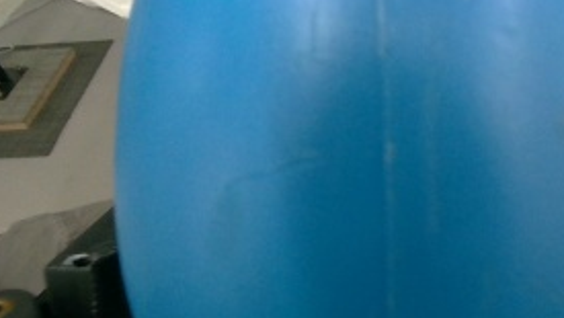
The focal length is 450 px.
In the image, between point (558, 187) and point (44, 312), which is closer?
point (558, 187)

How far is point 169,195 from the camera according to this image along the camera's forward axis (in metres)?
0.047

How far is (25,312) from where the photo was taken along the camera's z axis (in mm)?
64

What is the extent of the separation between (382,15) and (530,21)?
14mm

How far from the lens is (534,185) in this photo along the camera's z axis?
0.039 metres

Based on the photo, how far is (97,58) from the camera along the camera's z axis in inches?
65.15

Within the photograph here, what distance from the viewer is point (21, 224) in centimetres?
41.2

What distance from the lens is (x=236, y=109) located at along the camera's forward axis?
0.042m

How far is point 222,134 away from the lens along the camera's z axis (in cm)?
4.3

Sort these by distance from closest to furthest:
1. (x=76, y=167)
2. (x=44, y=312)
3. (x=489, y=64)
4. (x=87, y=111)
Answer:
(x=489, y=64) < (x=44, y=312) < (x=76, y=167) < (x=87, y=111)

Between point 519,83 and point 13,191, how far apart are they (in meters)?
1.402

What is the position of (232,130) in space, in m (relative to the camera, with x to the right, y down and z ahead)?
(-0.004, -0.003, 0.042)

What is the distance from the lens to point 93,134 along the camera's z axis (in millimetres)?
1358

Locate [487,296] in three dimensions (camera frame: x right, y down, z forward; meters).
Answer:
(0.019, 0.013, 0.040)

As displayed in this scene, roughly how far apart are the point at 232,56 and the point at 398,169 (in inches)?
0.72
